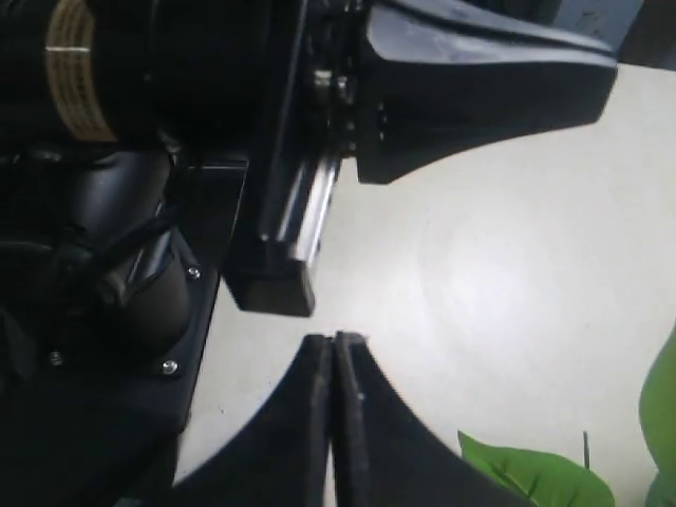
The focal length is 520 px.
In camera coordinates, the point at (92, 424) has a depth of 32.0 cm.
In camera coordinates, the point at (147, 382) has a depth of 34.0 cm.
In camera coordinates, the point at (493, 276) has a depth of 44.7 cm.
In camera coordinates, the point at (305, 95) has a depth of 12.5 cm.
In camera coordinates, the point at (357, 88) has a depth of 12.9 cm.
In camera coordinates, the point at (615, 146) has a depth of 57.8 cm.
